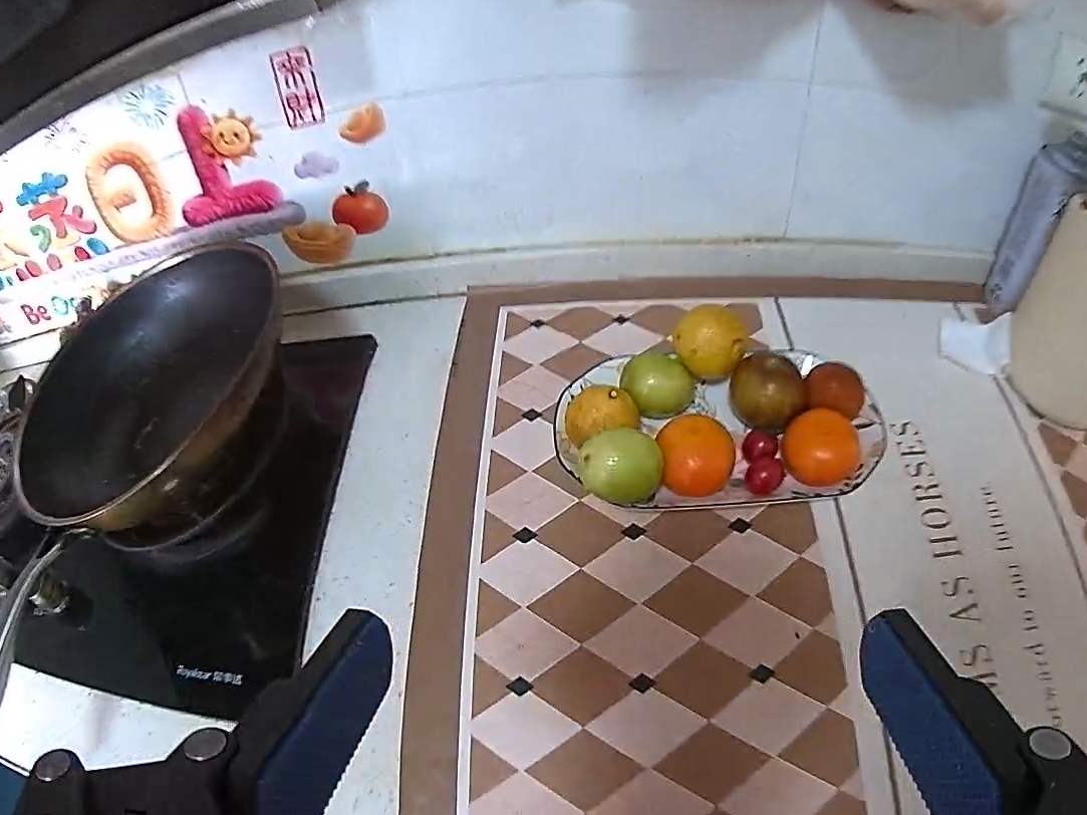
Operator: If the wrist rolled 180 degrees so the camera is upside down, would the black stove at (x=186, y=624) show up to the left or right of the lemon at (x=710, y=339)?
Robot: right
Operator: Panning a tight window horizontally from the black stove at (x=186, y=624) toward the lemon at (x=710, y=339): is that a pan to the right or left?
Robot: right
